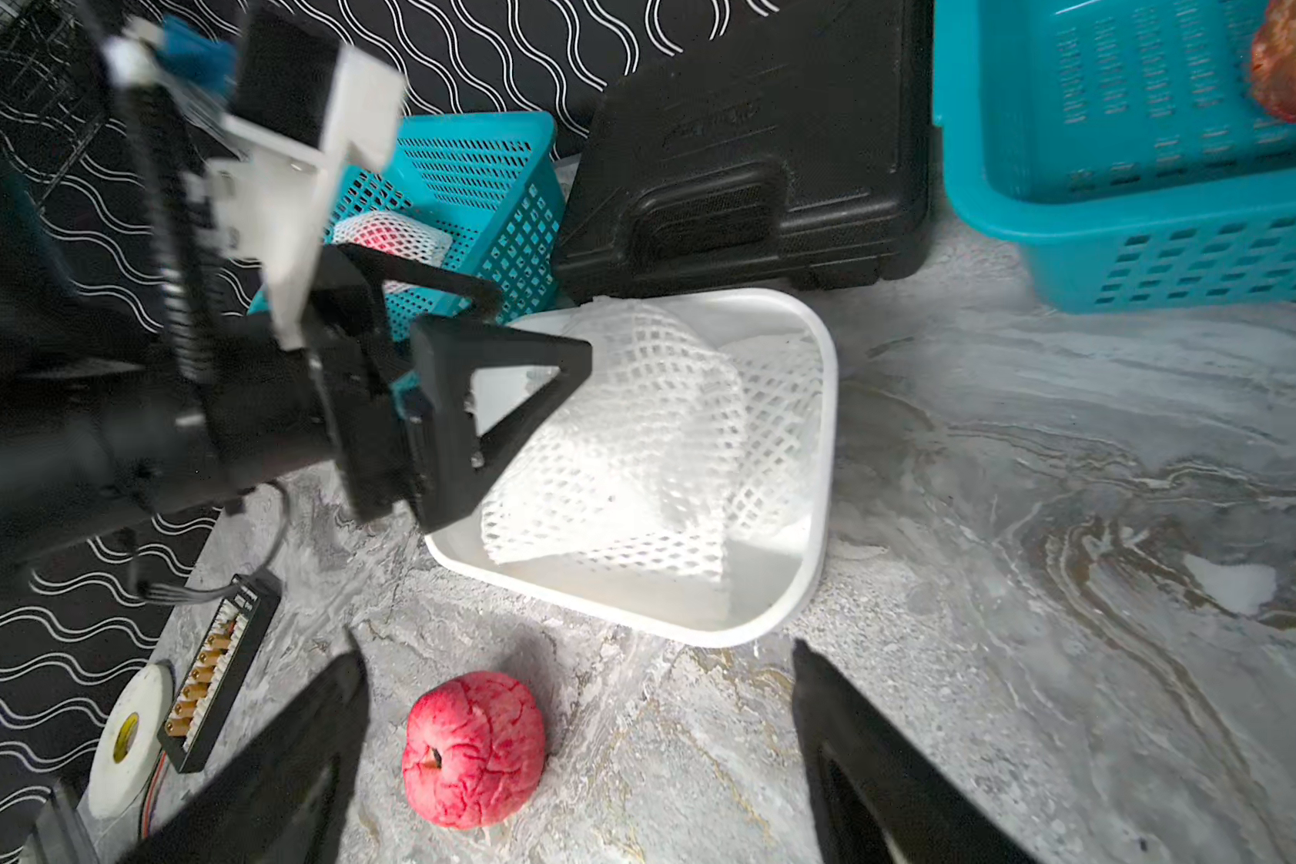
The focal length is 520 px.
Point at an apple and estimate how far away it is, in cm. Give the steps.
Location: (474, 749)
Edges: (404, 750), (546, 750)
Size in pixels = 546 − 404 = 142 px
Actual size ≈ 7.4 cm
Depth = focal length × actual size ÷ size in pixels = 520 × 7.4 ÷ 142 = 27.1 cm
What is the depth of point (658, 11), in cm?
41.6
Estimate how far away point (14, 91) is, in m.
0.528
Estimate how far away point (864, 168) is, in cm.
26.0
